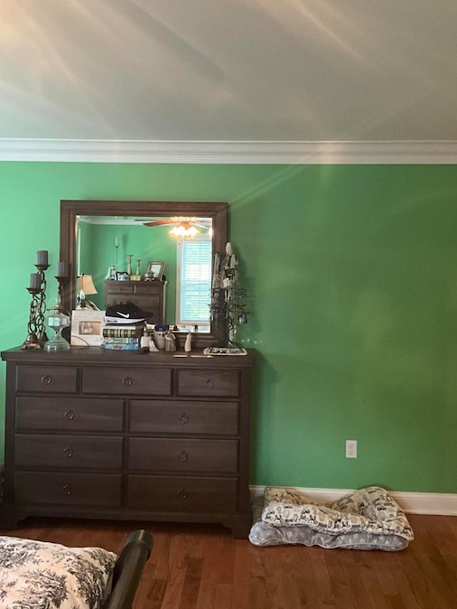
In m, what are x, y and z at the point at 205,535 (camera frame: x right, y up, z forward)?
(-0.14, -1.37, 3.50)

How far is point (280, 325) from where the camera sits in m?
3.85

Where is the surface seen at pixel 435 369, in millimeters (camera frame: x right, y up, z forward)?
(1345, -417, 3823)

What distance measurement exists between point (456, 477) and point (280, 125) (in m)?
2.52

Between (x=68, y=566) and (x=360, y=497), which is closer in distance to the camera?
(x=68, y=566)

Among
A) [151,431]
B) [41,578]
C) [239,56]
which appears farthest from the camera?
[151,431]

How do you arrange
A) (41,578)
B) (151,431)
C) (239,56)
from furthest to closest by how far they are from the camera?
(151,431) → (239,56) → (41,578)

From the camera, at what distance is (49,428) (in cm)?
346

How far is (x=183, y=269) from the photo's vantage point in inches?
150

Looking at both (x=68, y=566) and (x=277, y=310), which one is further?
(x=277, y=310)

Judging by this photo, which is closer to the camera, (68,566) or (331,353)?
(68,566)

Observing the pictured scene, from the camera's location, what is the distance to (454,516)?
384 cm

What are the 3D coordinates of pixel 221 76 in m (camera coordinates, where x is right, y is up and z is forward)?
(-0.03, 1.01, 2.53)

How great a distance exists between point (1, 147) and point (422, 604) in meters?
3.60

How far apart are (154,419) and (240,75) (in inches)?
78.0

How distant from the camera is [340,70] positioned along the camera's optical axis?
8.01ft

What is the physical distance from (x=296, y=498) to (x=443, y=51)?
270 cm

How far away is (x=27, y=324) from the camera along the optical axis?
12.8 ft

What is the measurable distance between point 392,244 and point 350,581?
2.01 meters

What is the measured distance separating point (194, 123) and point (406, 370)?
2063mm

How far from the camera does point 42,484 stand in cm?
347

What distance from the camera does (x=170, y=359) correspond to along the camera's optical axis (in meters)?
3.42

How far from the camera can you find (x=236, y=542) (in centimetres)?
342
